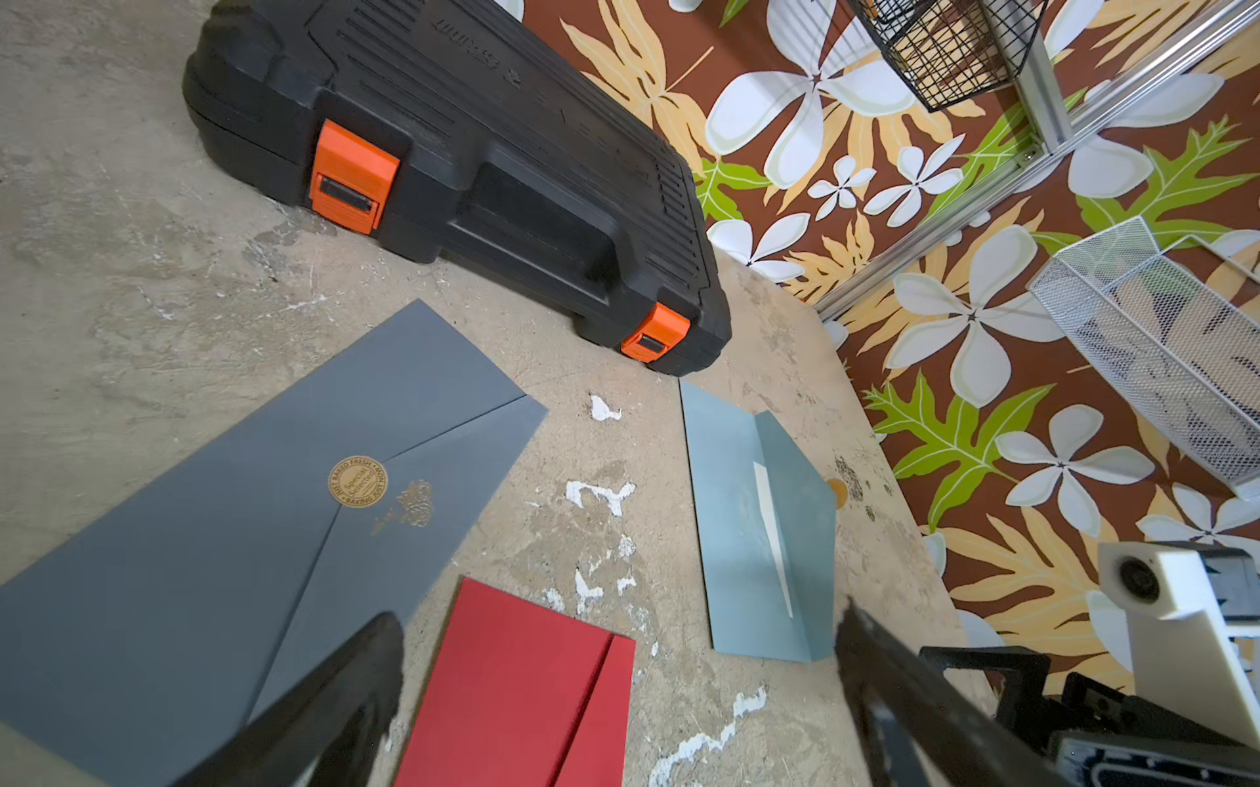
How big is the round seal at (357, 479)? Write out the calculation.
Physical size ≈ 2.3 cm
Edges: (357, 456), (357, 507)
Apparent size = 507 - 456 = 51 px
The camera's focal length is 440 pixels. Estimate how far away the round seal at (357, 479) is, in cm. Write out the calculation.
Distance = focal length * physical size / apparent size = 440 * 2.3 / 51 = 19.8 cm
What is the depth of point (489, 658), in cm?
21.2
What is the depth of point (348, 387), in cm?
23.2
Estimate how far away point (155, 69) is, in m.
0.25
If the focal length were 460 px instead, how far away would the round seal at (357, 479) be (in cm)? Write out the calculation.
Distance = focal length * physical size / apparent size = 460 * 2.3 / 51 = 20.7 cm
